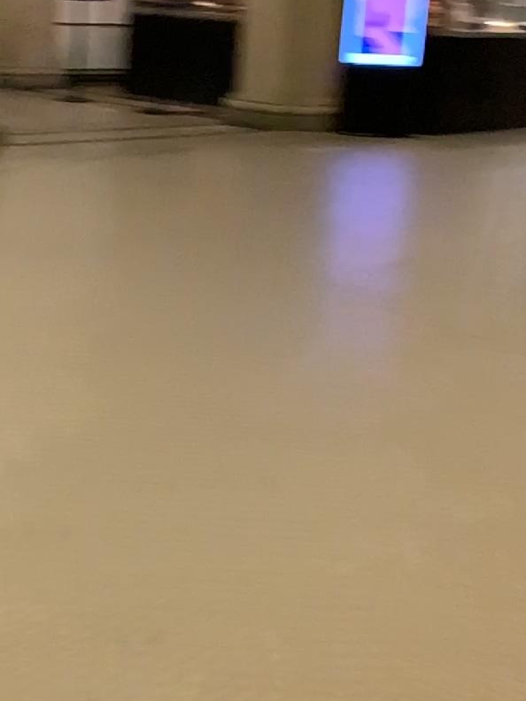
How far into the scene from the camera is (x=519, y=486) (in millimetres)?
4113

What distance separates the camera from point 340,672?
2943 mm

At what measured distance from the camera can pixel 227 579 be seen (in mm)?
3338

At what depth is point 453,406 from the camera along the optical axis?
15.7 feet

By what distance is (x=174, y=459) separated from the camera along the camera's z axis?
161 inches

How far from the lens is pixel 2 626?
9.85ft
